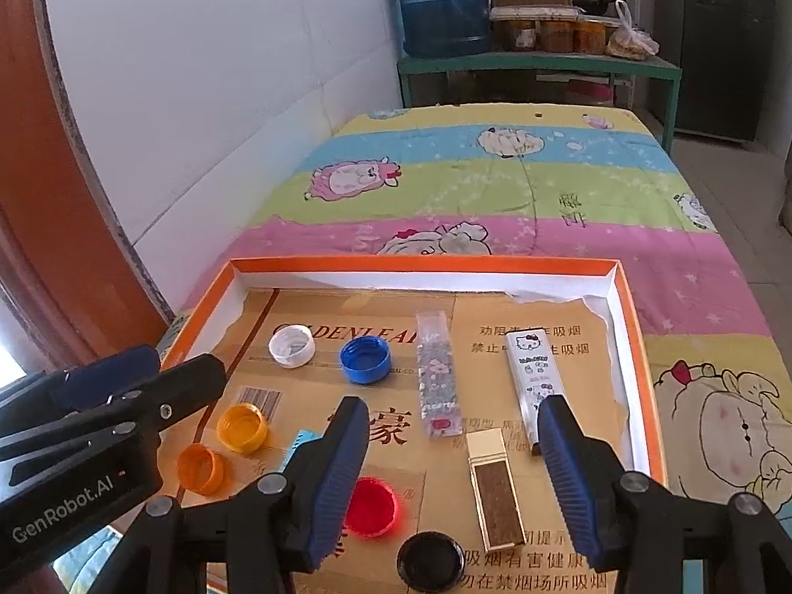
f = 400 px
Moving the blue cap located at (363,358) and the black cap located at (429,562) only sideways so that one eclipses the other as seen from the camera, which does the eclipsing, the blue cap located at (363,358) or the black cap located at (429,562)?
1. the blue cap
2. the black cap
2.

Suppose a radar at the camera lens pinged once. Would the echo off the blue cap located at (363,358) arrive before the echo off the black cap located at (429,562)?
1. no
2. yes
1.

